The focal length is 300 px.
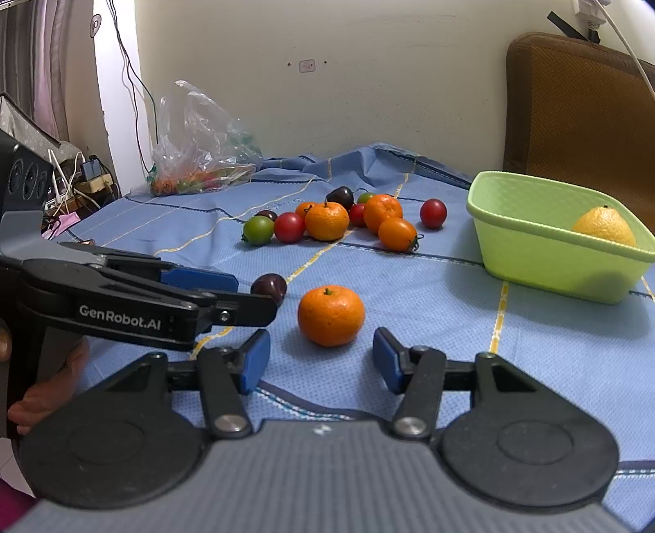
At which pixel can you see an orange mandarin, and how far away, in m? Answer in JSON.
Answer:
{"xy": [330, 315], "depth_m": 0.156}

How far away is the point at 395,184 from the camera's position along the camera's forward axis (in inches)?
16.64

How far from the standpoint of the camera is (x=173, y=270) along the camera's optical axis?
191 mm

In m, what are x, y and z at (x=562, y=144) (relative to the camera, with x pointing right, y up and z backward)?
(0.356, 0.173, -0.317)

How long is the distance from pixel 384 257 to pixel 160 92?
2.641ft

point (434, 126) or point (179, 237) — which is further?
point (434, 126)

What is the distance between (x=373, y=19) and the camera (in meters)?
0.380

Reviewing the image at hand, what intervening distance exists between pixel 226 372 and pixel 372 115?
0.501m

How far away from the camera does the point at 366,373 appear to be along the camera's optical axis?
149 mm

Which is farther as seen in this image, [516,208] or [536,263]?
[516,208]

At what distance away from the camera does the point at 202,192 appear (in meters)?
0.530

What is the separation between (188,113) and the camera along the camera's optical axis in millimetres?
479

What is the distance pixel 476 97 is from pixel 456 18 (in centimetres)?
13.5

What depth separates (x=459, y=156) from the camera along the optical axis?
0.439 meters

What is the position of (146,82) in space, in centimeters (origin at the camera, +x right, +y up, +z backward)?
(-50.9, 52.9, -67.6)

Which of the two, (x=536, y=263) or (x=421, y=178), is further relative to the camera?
(x=421, y=178)

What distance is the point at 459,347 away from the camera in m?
0.153

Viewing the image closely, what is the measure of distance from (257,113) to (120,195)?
49.1 centimetres
